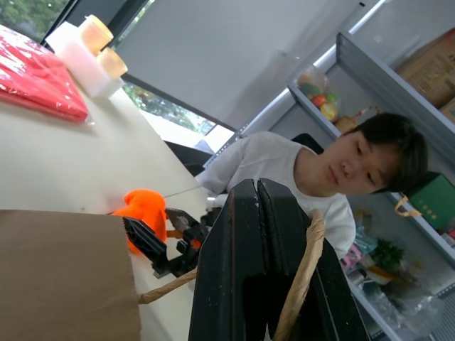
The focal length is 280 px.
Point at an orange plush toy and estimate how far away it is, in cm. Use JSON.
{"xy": [146, 205], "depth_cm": 38.7}
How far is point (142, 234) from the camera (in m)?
0.307
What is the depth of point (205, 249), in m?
0.069
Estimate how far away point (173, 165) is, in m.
0.677
